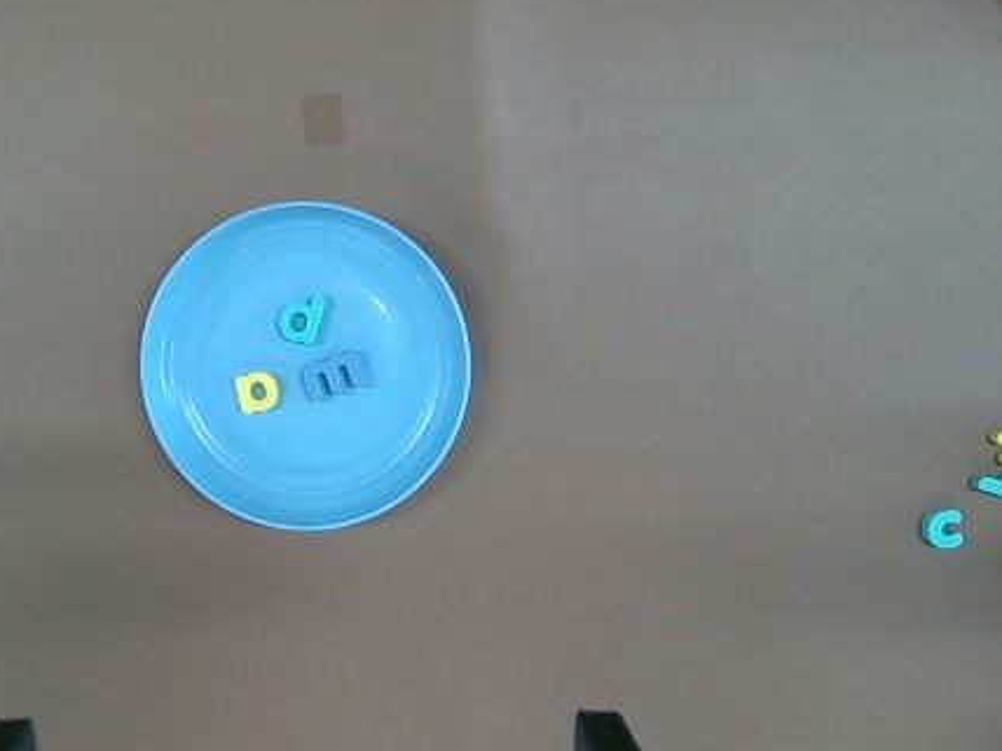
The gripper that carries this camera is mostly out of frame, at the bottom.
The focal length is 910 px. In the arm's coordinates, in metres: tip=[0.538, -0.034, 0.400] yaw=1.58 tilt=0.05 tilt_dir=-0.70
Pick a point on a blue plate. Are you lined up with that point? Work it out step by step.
Blue plate: at (305, 342)
Going straight down, the gripper lands at: (372, 409)
Gap right in the picture ≈ -0.040 m
Gap up in the picture ≈ 0.042 m
Picture right, in the arm's axes = (cos(yaw), sin(yaw)) = (cos(1.58), sin(1.58)) = (-0.009, 1.000)
Picture up, in the arm's axes = (-sin(yaw), cos(yaw)) = (-1.000, -0.009)
Move = gap right × picture right + gap up × picture up = -0.040 × (-0.009, 1.000) + 0.042 × (-1.000, -0.009) = (-0.042, -0.040) m
New position = tip + move = (0.538, -0.034) + (-0.042, -0.040) = (0.496, -0.074) m
Length of the move = √((-0.042)² + (-0.040)²) = 0.058 m
Lined up (within 0.02 m)? 0.058 ≥ 0.02, so no
